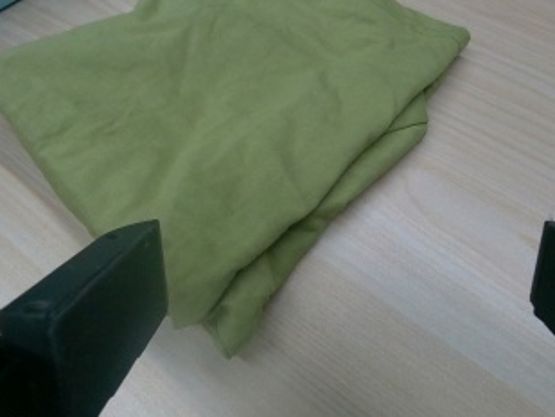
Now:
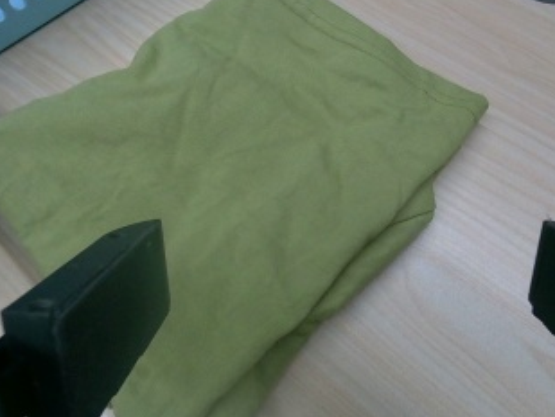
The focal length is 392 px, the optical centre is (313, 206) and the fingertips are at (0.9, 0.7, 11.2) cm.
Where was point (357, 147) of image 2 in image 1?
[352, 71]
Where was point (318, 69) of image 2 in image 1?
[311, 11]
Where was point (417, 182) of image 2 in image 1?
[410, 95]
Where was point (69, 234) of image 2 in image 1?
[83, 146]
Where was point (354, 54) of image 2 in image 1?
out of view
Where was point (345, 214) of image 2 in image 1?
[346, 121]
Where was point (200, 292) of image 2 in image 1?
[214, 186]
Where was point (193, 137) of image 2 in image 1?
[197, 67]
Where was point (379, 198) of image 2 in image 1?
[377, 107]
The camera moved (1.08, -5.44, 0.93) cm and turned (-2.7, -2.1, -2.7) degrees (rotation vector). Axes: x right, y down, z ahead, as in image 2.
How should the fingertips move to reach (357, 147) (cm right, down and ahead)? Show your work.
Match in image 1: (352, 71)
Lens distortion: small
With the camera's turn undone = (352, 71) rotated by (2.7, 2.1, 2.7) degrees = (374, 52)
Disparity in y = 52 − 147 = -95 px
Pixels from centre = 52 − 206 = -154 px
Depth = (focal length × move down − pixels from centre × move ahead) ÷ disparity = (392 × (-5.44) − (-154) × 0.93) ÷ (-95) = (-2132.48 − (-143.22)) ÷ (-95) = -1989.26 ÷ (-95) = 20.9 cm
Right of the camera = (x − centre x) × depth ÷ focal length = (357 − 313) × 20.9 ÷ 392 = 2.3 cm
Down from the camera = (y − centre y) × depth ÷ focal length = (147 − 206) × 20.9 ÷ 392 = -3.1 cm
From the fingertips = (right, down, depth) − fingertips = (2.3, -3.1, 20.9) − (0.9, 0.7, 11.2) = (1.4, -3.8, 9.7) cm
Is that point where the fingertips would close? no
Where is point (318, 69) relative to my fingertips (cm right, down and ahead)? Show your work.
Match in image 1: (311, 11)
Lens distortion: small
With the camera's turn undone = (311, 11) rotated by (2.7, 2.1, 2.7) degrees = (335, -12)
Disparity in y = -12 − 69 = -81 px
Pixels from centre = -12 − 206 = -218 px
Depth = (focal length × move down − pixels from centre × move ahead) ÷ disparity = (392 × (-5.44) − (-218) × 0.93) ÷ (-81) = (-2132.48 − (-202.74)) ÷ (-81) = -1929.74 ÷ (-81) = 23.8 cm
Right of the camera = (x − centre x) × depth ÷ focal length = (318 − 313) × 23.8 ÷ 392 = 0.3 cm
Down from the camera = (y − centre y) × depth ÷ focal length = (69 − 206) × 23.8 ÷ 392 = -8.3 cm
From the fingertips = (right, down, depth) − fingertips = (0.3, -8.3, 23.8) − (0.9, 0.7, 11.2) = (-0.6, -9.0, 12.6) cm
Is that point where the fingertips would close? no
